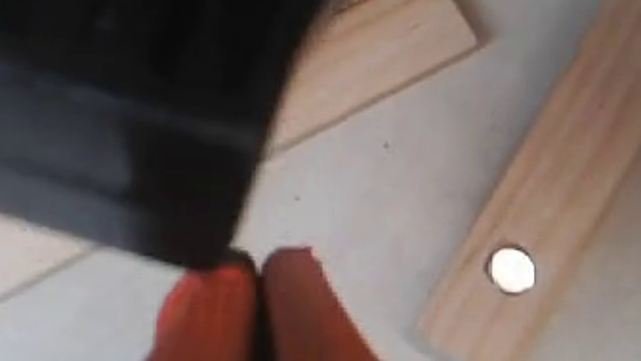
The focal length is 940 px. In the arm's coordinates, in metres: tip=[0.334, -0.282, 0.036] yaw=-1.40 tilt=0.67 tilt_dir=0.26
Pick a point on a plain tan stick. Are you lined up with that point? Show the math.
Plain tan stick: pixel (588, 136)
Going straight down, the gripper lands at: (279, 331)
Error right in the picture ~ 0.054 m
Error up in the picture ~ 0.033 m
Picture right, in the arm's axes = (cos(yaw), sin(yaw)) = (cos(-1.40), sin(-1.40)) = (0.170, -0.985)
Picture up, in the arm's axes = (-sin(yaw), cos(yaw)) = (0.985, 0.170)
Move = error right * picture right + error up * picture up = 0.054 * (0.170, -0.985) + 0.033 * (0.985, 0.170) = (0.042, -0.048) m
Target = tip + move = (0.334, -0.282) + (0.042, -0.048) = (0.376, -0.330) m
Length of the move = sqrt(0.042**2 + (-0.048)**2) = 0.064 m
Lined up (within 0.02 m)? 0.064 >= 0.02, so no
